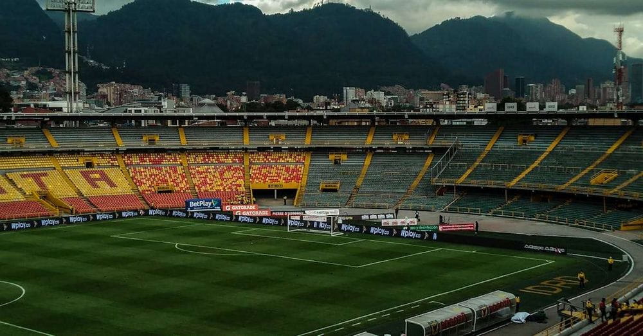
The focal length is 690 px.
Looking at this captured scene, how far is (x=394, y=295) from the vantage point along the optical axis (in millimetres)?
36562

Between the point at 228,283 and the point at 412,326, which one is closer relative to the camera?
the point at 412,326

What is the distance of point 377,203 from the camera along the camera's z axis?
77625mm

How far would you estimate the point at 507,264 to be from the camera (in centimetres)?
4516

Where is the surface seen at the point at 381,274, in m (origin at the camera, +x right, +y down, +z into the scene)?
(3.65, 6.43, 41.94)

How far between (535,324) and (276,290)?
44.9 feet

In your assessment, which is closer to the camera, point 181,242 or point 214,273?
point 214,273

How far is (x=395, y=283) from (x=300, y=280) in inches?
215

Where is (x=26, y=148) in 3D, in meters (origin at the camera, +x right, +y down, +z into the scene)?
(-33.65, -2.20, 78.75)

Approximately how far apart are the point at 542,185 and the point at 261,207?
30807mm

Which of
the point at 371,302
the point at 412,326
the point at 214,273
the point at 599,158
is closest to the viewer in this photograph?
the point at 412,326

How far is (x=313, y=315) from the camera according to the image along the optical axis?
32.7m

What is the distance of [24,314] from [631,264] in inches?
1433

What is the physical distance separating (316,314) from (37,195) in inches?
1980

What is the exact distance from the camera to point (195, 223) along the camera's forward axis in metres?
66.6

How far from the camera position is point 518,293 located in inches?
1451

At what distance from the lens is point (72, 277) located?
135 ft

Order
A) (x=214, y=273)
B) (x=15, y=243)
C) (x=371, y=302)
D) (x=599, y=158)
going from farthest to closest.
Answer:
(x=599, y=158) > (x=15, y=243) > (x=214, y=273) > (x=371, y=302)

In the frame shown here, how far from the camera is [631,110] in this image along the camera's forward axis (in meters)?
72.2

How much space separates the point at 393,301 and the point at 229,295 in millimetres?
8597

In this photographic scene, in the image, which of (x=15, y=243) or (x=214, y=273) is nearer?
(x=214, y=273)

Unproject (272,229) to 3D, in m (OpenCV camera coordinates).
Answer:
(-4.42, 5.54, 62.06)

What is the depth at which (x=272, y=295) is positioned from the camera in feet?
119
